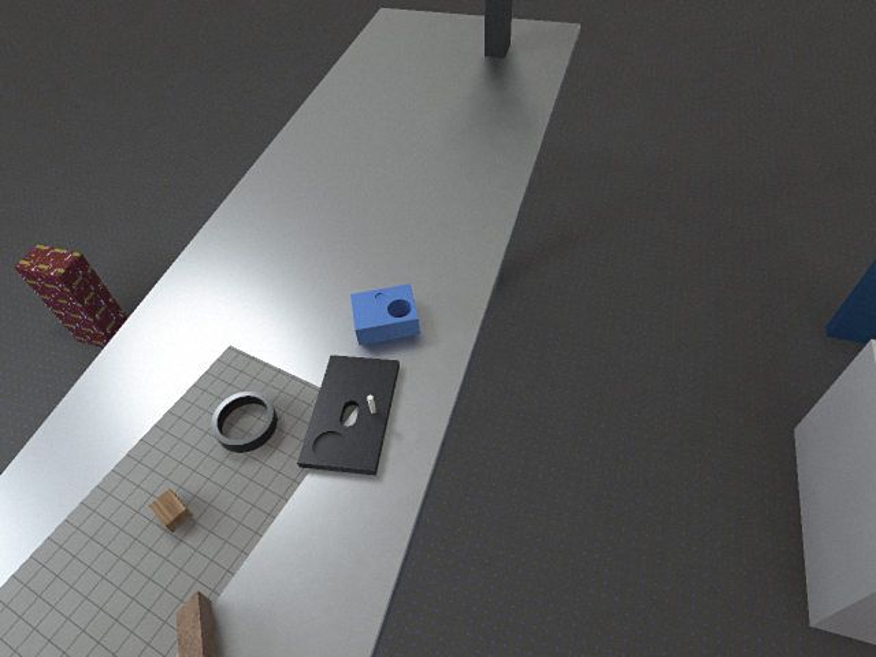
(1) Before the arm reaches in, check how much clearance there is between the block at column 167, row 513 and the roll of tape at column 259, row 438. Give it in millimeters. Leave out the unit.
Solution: 89
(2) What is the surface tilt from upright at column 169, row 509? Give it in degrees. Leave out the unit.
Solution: 90
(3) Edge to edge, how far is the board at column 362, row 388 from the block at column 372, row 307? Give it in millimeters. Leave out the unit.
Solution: 34
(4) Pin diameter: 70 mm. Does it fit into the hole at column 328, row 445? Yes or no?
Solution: No.
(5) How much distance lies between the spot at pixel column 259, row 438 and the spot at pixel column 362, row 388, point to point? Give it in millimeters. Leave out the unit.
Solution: 168
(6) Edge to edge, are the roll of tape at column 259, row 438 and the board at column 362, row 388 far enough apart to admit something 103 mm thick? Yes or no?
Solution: No.
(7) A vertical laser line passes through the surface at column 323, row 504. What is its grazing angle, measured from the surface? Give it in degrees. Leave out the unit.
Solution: 90
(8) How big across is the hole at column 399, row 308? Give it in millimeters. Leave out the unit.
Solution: 41
